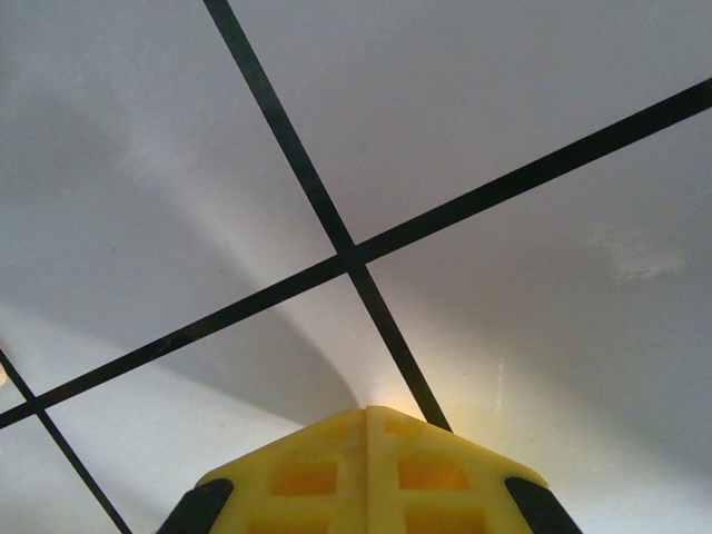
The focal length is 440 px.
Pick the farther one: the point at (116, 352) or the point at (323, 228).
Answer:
The point at (116, 352)
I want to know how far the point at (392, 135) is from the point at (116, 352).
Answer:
Roughly 3.2 in
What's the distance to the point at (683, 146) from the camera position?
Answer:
Roughly 2.6 in
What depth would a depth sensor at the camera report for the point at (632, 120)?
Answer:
Roughly 2.6 in
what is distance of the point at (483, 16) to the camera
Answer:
Roughly 2.6 in
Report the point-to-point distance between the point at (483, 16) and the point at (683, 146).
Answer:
Roughly 1.4 in
